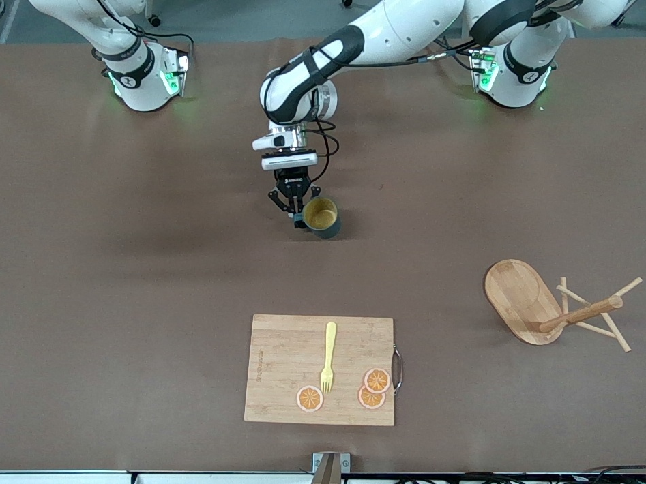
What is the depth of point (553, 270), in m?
1.101
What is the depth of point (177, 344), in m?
1.060
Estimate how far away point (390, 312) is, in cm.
106.9
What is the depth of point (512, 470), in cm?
95.2
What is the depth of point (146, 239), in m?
1.158
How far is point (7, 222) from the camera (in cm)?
116.9
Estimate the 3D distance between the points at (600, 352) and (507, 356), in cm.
21.7
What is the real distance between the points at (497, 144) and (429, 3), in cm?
60.0
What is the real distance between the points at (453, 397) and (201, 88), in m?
1.073
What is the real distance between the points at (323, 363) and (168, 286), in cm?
42.8
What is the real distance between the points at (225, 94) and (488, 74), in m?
0.757
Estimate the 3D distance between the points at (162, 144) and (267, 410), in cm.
76.9
